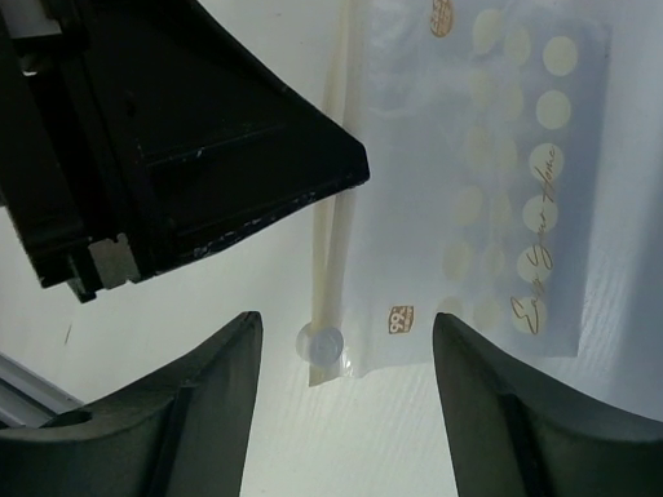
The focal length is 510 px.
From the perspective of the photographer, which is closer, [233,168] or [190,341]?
[233,168]

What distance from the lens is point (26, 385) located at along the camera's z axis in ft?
1.295

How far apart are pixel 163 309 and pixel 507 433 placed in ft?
0.994

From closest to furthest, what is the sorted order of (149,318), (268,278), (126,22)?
(126,22) < (268,278) < (149,318)

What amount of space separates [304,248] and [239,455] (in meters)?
0.193

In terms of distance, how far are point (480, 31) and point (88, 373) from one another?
1.135ft

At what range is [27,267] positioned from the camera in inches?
15.52

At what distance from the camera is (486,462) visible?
92 millimetres

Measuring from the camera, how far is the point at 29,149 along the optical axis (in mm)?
89

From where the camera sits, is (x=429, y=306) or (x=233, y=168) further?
(x=429, y=306)

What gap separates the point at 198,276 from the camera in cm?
33.6

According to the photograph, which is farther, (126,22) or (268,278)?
(268,278)

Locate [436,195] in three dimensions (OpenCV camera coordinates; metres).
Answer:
(0.058, -0.029, 0.277)

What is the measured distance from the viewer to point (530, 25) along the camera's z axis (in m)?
0.258

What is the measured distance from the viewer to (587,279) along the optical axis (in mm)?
249

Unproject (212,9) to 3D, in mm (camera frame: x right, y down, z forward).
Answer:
(-76, -153, 330)

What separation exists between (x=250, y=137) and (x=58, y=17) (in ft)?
0.180

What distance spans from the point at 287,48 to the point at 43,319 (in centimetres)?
27.1

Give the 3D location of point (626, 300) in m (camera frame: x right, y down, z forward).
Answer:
(0.146, 0.026, 0.243)

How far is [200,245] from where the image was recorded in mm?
126

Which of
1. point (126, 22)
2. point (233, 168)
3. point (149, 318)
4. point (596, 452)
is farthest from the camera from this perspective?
point (149, 318)

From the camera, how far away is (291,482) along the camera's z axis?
1.025 feet
